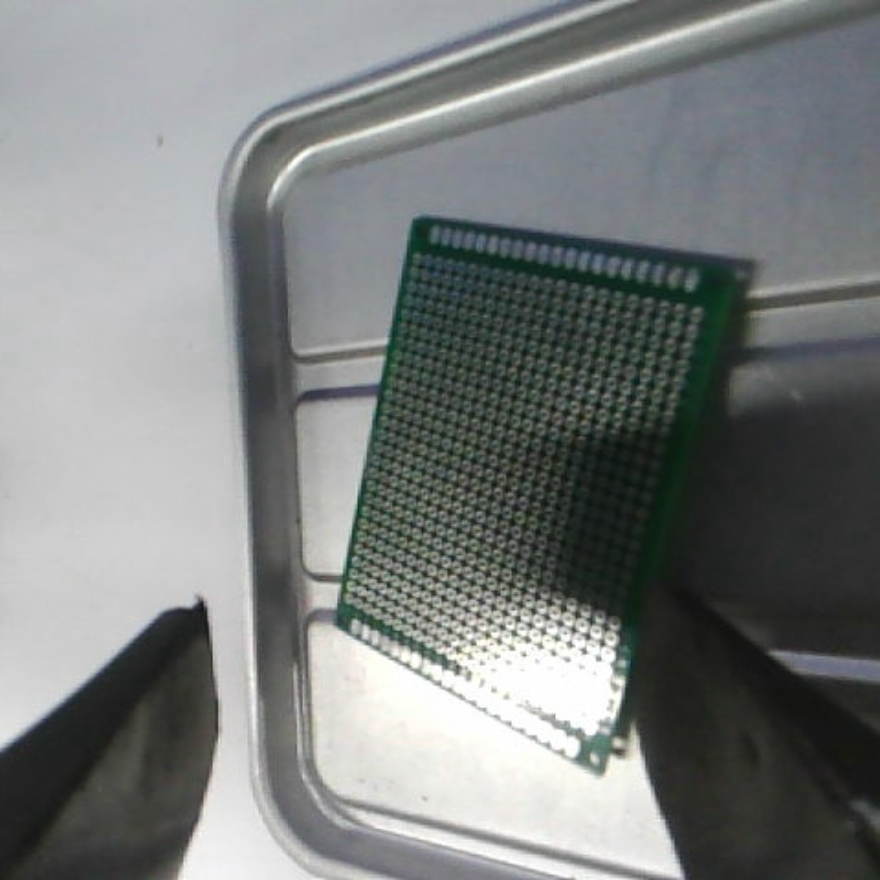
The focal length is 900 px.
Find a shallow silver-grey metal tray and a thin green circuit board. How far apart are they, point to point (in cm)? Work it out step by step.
Shallow silver-grey metal tray: pixel (813, 138), depth ≈ 12.6 cm
Thin green circuit board: pixel (549, 367), depth ≈ 14.9 cm
Gap across the image ≈ 4.4 cm
Depth gap = 14.9 − 12.6 = 2.3 cm
Distance = √(gap across the image² + depth gap²) = √(4.4² + 2.3²) = 5.0 cm
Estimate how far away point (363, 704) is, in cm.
17.7
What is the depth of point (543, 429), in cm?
15.0
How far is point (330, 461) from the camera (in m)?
0.18
